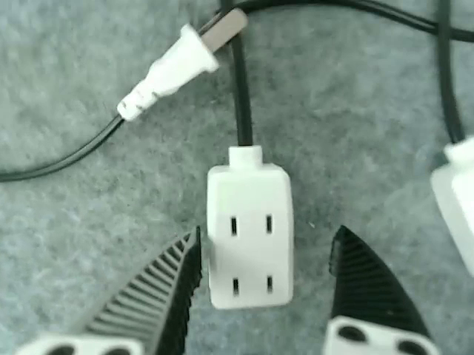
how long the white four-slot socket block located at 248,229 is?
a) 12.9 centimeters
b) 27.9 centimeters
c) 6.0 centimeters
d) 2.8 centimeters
c

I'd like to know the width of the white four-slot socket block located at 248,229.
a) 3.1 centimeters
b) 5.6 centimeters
a

